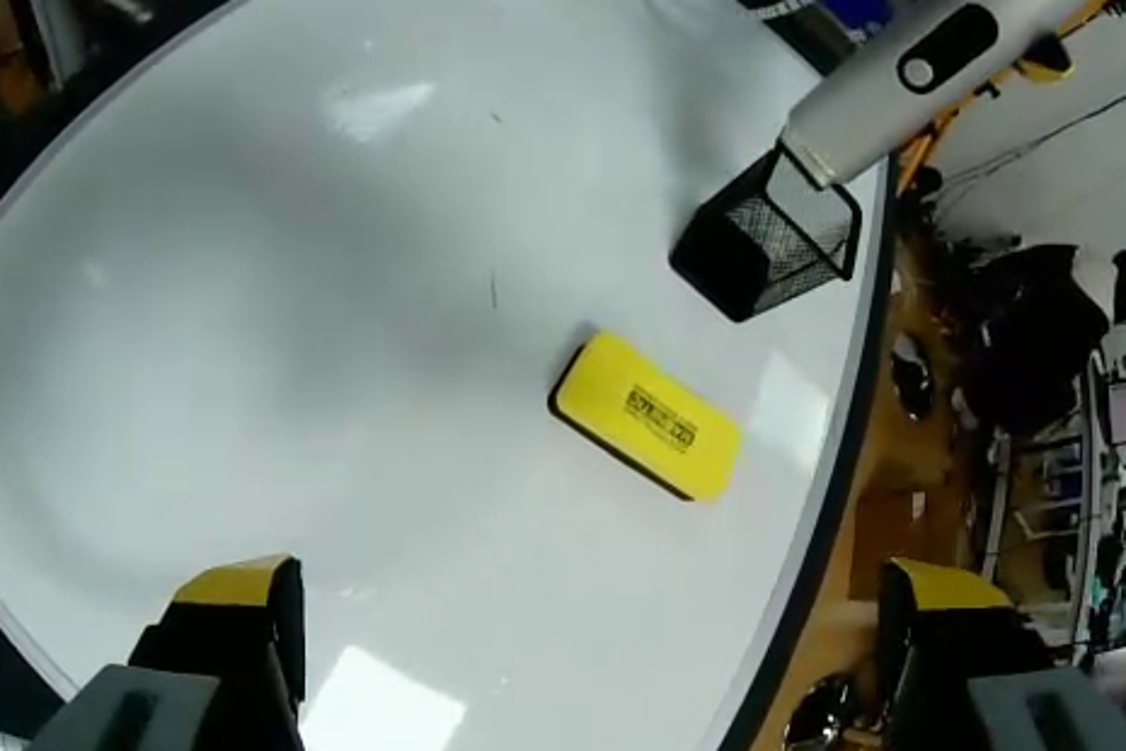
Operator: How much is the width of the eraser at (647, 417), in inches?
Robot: I'd say 2 in.
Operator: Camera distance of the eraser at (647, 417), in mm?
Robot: Depth: 270 mm.
